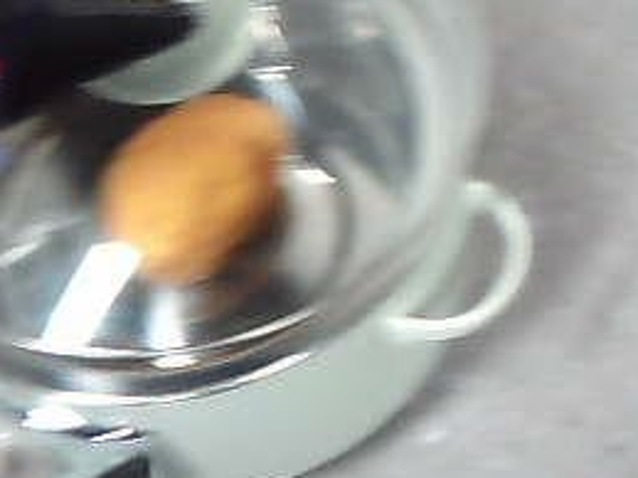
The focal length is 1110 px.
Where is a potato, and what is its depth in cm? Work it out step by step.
Position in the image: (188, 186)
Endpoints: (133, 245), (270, 107)
Apparent span = √((270 - 133)² + (245 - 107)²) = 194 px
True span ≈ 8.6 cm
Distance from the camera = focal length × true span / apparent span = 1110 × 8.6 / 194 = 49.2 cm
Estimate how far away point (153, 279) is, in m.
0.48
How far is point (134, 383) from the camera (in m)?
0.40
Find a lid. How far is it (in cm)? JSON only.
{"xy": [343, 25], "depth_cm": 49.2}
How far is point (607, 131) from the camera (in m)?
0.61
